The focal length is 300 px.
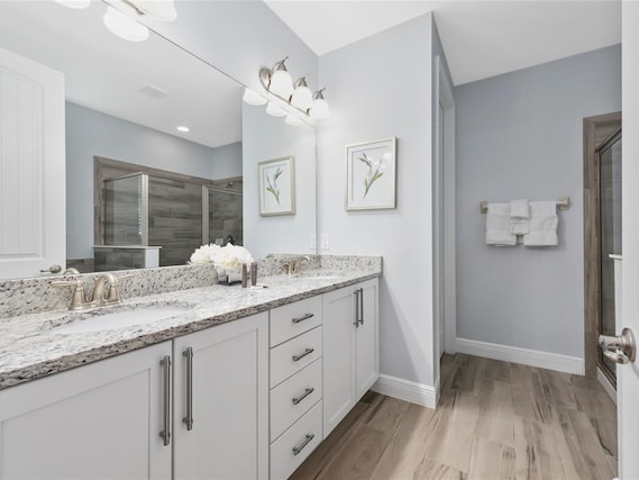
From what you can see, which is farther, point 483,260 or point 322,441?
point 483,260

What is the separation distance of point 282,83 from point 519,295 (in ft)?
8.32

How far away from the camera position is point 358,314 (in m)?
1.83

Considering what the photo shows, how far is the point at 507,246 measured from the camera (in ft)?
8.54

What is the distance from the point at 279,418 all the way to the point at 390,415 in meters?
0.97

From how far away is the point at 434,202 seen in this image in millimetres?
1977

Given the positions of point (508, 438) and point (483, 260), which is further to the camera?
point (483, 260)

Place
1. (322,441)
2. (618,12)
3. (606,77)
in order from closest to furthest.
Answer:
(322,441)
(618,12)
(606,77)

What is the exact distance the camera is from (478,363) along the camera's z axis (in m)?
2.58

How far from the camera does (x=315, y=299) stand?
4.73 ft

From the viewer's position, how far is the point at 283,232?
216 centimetres

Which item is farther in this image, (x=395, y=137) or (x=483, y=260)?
(x=483, y=260)

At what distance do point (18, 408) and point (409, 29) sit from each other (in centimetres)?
254

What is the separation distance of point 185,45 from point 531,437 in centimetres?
270

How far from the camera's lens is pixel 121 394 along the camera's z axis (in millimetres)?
742

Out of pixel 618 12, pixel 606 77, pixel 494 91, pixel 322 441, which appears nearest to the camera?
pixel 322 441

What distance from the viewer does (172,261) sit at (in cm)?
146

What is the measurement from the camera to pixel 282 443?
1220 mm

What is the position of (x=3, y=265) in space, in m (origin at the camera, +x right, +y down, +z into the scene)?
(-0.97, 0.08, 0.98)

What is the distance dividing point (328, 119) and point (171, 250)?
5.09 feet

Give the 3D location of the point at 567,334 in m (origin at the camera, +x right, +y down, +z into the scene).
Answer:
(2.01, 0.76, 2.36)

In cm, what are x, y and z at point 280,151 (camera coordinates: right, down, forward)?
(-27, -62, 213)
